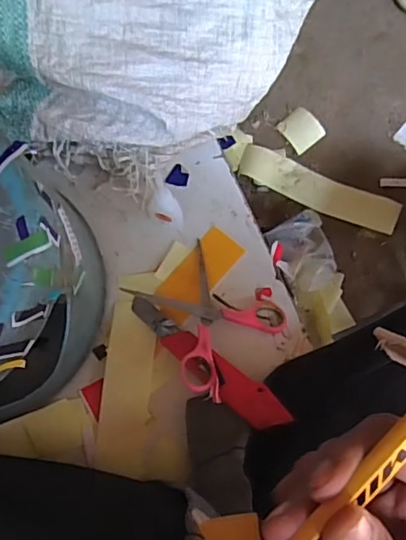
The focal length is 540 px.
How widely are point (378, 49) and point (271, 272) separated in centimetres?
38.7

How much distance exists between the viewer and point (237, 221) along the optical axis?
54.3cm

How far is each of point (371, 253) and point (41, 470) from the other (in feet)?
1.42

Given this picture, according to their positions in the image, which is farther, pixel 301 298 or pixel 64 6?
pixel 301 298

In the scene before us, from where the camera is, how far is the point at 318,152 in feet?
2.24

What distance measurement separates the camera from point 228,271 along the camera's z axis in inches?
20.79

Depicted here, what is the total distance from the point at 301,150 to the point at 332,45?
0.16 meters

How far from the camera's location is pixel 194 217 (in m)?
0.54

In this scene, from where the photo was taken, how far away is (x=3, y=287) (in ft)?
1.18

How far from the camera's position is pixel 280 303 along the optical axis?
1.703 feet

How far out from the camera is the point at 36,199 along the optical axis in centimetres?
38.2

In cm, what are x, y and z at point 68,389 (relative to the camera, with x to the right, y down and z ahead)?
(-12.4, 11.2, 49.9)

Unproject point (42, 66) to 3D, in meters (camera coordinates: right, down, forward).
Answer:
(-0.123, -0.155, 0.447)

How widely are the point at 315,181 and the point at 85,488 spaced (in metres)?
0.44

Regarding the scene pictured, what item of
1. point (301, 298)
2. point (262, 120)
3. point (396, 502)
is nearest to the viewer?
point (396, 502)

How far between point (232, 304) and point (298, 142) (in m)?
0.27

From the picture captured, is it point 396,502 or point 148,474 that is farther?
point 148,474

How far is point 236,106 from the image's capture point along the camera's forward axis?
1.687 ft

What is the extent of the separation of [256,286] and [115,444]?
0.20m

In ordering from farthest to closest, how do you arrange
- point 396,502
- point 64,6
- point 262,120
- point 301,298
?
point 262,120 > point 301,298 > point 64,6 > point 396,502

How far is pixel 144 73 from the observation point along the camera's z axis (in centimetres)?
46.8

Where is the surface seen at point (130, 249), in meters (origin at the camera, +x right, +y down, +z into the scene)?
(-0.069, -0.018, 0.536)

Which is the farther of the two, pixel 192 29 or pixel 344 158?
pixel 344 158
